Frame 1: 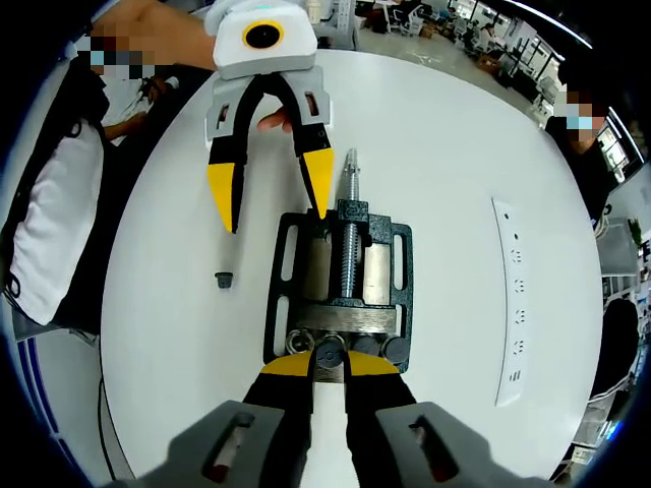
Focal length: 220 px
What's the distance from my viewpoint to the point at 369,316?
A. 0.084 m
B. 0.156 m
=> B.
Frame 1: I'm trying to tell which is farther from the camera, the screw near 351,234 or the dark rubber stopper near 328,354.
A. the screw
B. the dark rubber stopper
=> A.
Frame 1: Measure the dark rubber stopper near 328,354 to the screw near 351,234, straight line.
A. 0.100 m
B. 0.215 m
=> A.
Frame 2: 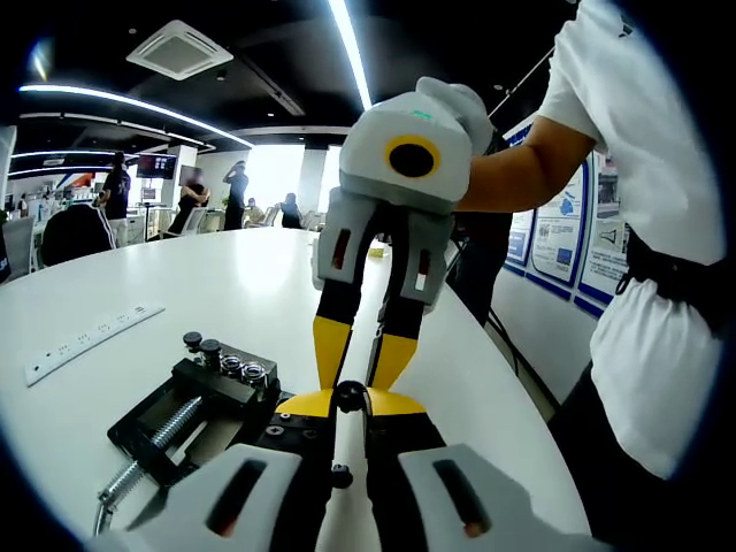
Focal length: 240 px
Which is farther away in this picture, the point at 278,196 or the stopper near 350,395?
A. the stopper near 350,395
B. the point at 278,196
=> B.
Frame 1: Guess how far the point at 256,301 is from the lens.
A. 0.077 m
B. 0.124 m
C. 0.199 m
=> C.
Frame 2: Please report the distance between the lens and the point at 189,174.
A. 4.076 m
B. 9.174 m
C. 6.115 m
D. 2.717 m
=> D.
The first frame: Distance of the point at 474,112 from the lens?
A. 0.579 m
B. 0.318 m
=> B.
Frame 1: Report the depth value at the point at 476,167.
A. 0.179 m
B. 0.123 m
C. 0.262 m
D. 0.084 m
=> C.
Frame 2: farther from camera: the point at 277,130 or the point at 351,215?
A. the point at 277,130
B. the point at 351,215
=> A.
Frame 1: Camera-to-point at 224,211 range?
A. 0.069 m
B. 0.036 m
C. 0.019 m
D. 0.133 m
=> D.
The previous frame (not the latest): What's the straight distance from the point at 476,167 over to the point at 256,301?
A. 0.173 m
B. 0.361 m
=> B.
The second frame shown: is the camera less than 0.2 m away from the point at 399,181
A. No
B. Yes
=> B.
